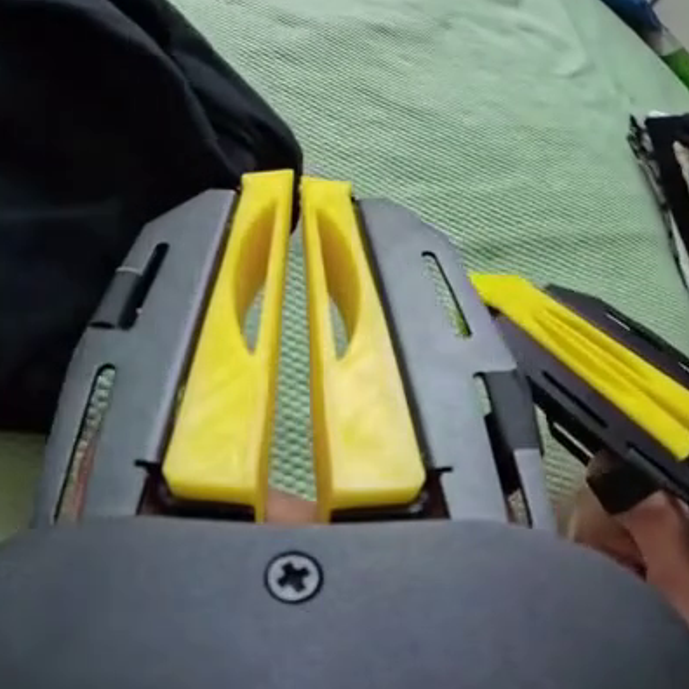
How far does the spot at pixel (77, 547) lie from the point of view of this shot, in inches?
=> 2.2 in
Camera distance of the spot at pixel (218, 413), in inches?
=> 3.0 in
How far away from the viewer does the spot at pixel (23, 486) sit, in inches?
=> 9.0 in
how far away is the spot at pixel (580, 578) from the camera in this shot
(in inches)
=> 2.3 in
